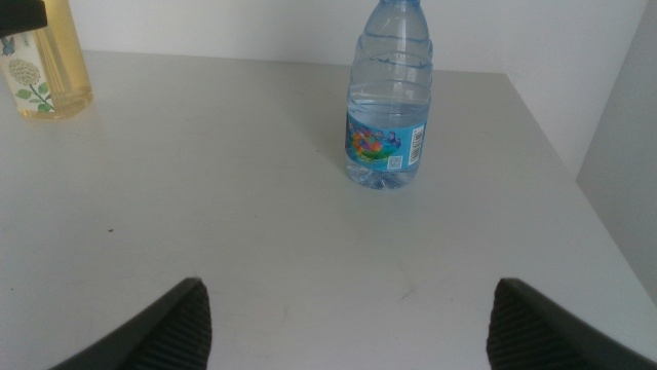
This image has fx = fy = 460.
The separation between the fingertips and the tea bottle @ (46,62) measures 439 millimeters.
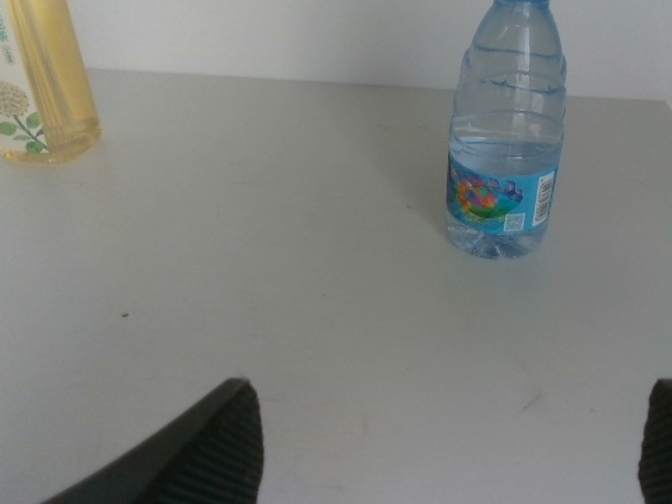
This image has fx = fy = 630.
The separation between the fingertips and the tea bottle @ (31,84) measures 434 millimeters.
